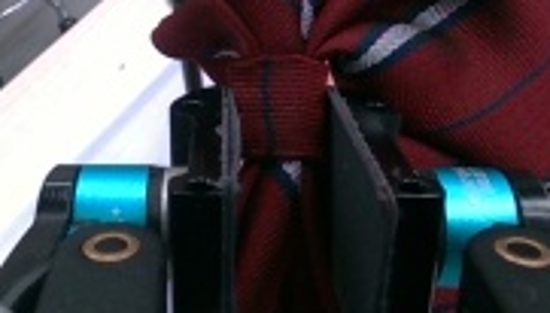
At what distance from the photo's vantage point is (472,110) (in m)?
0.10

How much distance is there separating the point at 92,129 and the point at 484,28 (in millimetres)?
291

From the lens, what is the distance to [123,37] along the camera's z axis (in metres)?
0.41

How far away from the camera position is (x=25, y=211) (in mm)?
326

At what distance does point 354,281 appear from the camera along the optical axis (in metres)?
0.09

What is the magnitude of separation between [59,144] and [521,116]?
29.5 centimetres

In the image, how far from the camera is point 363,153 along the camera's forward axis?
0.278 feet

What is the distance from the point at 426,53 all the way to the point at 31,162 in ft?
0.96

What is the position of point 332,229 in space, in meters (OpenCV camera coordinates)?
(0.008, 0.010, 0.097)

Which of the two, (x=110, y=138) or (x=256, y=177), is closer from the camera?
(x=256, y=177)

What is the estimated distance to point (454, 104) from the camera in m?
0.10

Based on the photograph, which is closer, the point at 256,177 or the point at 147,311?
the point at 147,311

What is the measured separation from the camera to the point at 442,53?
10.0 centimetres

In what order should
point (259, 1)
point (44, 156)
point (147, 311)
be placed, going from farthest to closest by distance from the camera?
point (44, 156) > point (259, 1) > point (147, 311)

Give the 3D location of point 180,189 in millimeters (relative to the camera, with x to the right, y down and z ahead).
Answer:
(-11, 4, 77)

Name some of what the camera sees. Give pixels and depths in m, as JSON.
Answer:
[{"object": "knot", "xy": [271, 71], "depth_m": 0.093}]

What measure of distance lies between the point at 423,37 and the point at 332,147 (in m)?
0.02

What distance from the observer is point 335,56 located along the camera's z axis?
0.319ft
